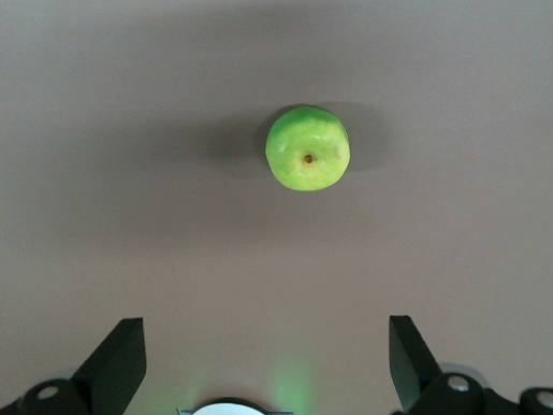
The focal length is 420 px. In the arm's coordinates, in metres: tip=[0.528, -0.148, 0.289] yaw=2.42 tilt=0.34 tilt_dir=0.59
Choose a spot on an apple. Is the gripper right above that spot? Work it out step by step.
Apple: at (309, 147)
Where the gripper would land: (303, 125)
Gap right in the image ≈ 0.007 m
Gap up in the image ≈ -0.018 m
Image right, in the arm's axes = (cos(yaw), sin(yaw)) = (cos(2.42), sin(2.42)) = (-0.751, 0.661)
Image up, in the arm's axes = (-sin(yaw), cos(yaw)) = (-0.661, -0.751)
Move = gap right × image right + gap up × image up = 0.007 × (-0.751, 0.661) + (-0.018) × (-0.661, -0.751) = (0.007, 0.018) m
New position = tip + move = (0.528, -0.148) + (0.007, 0.018) = (0.535, -0.130) m
Length of the move = √(0.007² + 0.018²) = 0.019 m
Lined up (within 0.02 m)? 0.019 < 0.02, so yes
